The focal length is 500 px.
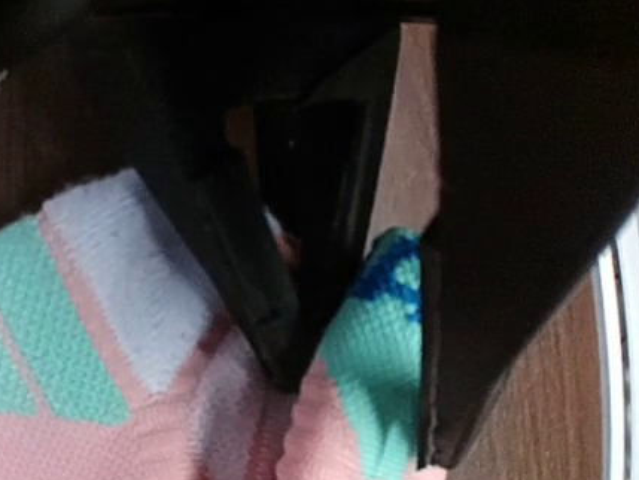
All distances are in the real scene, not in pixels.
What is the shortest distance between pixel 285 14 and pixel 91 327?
2.48 inches

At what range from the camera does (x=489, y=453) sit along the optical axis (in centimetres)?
13.2

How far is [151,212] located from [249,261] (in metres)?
0.024

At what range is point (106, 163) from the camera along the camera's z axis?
98 millimetres

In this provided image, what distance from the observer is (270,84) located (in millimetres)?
77

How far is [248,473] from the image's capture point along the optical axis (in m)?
0.089

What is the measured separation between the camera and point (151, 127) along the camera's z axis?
0.213ft

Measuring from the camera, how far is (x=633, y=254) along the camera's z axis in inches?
7.37

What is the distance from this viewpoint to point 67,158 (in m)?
0.094

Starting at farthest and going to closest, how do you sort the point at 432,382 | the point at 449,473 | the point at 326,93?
1. the point at 449,473
2. the point at 326,93
3. the point at 432,382

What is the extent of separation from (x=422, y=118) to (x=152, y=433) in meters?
0.108

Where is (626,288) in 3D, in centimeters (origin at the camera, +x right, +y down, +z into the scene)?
(12.7, 1.8, 18.1)

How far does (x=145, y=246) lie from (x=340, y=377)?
4.3cm

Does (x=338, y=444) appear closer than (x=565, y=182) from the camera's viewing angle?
No

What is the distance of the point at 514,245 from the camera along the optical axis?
0.142 ft

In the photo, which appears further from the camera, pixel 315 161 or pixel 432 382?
pixel 315 161

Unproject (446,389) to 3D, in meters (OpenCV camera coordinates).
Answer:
(0.017, 0.020, 0.064)

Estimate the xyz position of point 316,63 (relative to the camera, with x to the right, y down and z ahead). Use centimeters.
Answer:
(0.0, -3.1, 8.5)

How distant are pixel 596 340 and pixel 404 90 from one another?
0.115 metres

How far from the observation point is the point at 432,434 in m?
0.074

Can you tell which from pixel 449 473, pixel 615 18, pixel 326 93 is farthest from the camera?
pixel 449 473

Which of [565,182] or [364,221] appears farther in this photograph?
[364,221]

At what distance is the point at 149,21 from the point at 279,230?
5.8 cm
